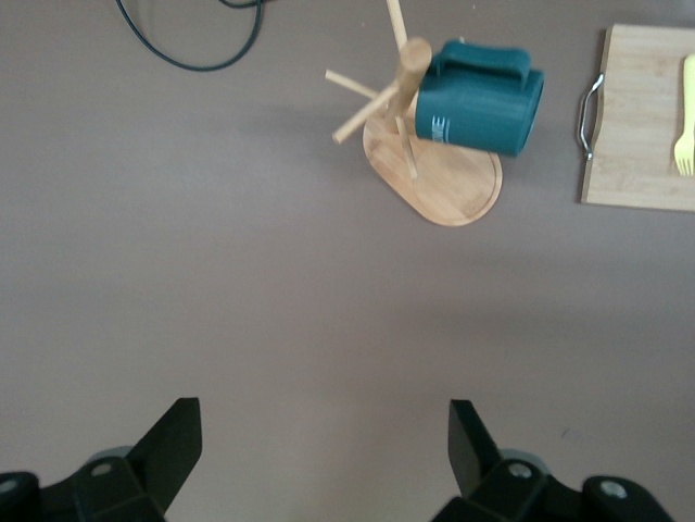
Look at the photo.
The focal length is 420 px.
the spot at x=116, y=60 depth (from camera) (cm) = 60.8
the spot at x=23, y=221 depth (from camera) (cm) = 64.4
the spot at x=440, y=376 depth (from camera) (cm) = 65.7
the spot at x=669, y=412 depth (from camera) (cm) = 65.3
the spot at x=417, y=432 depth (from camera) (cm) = 67.1
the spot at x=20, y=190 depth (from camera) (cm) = 63.7
